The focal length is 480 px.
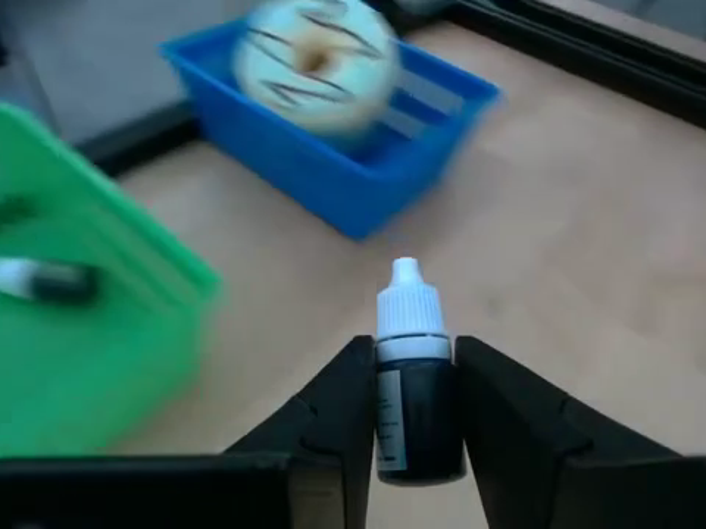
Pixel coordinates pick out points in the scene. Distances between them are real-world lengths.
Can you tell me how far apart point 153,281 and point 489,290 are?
0.154 meters

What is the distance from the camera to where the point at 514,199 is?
285 millimetres

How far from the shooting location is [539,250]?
257 millimetres

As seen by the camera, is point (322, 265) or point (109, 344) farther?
point (322, 265)

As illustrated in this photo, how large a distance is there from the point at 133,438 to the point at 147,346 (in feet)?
0.179

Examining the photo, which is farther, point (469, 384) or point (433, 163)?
point (433, 163)

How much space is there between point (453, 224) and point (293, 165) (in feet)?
0.308

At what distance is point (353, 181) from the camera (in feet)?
0.698

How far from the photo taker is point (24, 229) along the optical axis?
0.233 m

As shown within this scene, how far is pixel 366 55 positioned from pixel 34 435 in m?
0.209

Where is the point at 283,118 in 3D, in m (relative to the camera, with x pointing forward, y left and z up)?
(0.220, 0.032, 0.067)

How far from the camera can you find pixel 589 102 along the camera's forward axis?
37.1 centimetres

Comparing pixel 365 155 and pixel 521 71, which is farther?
pixel 521 71

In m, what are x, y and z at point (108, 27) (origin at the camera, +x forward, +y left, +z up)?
(2.096, 1.061, 1.030)

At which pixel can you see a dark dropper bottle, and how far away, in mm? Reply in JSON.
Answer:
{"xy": [412, 385], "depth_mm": 92}

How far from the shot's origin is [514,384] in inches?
3.08

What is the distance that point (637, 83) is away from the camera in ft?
1.244

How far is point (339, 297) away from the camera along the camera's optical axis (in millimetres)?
226
